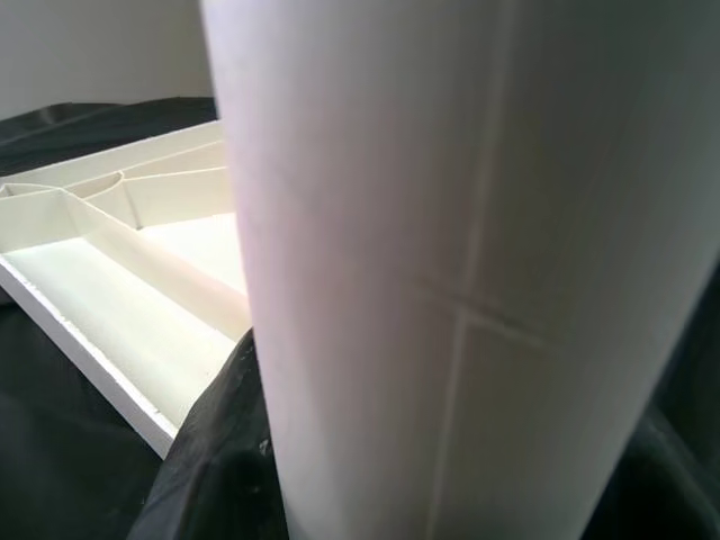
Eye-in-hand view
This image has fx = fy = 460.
Between the spot at [252, 89] and the spot at [138, 300], the one more in the foreground is the spot at [252, 89].
Between the spot at [638, 60] and the spot at [281, 469], the one more in the foreground is the spot at [638, 60].
Between the spot at [638, 60] and the spot at [281, 469], the distance is six centimetres.
The camera sees the spot at [276, 221] at a depth of six centimetres.
The estimated depth of the spot at [483, 354] from the camera is five centimetres.
The distance from the camera to the spot at [440, 227] comes out to five centimetres.
